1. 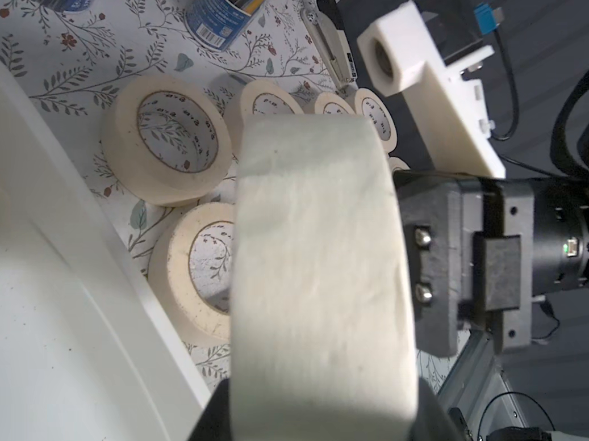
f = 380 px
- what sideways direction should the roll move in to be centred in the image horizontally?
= right
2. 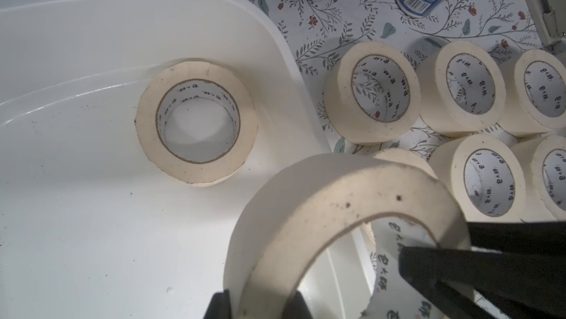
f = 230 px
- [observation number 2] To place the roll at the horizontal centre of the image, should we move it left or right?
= left
